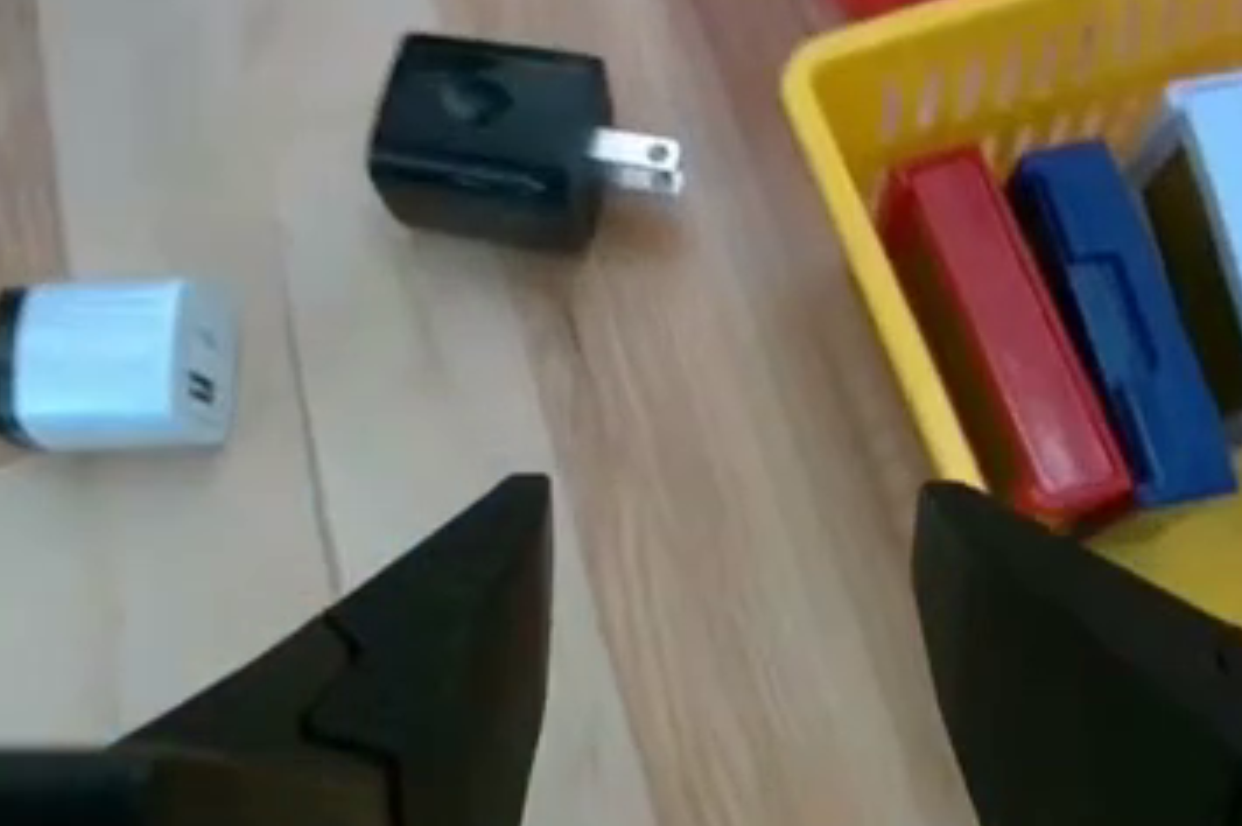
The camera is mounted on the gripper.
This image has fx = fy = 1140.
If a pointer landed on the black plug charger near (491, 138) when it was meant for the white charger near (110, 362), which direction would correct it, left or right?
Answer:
left
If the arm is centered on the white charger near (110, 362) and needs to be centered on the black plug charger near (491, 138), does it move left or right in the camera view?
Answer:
right
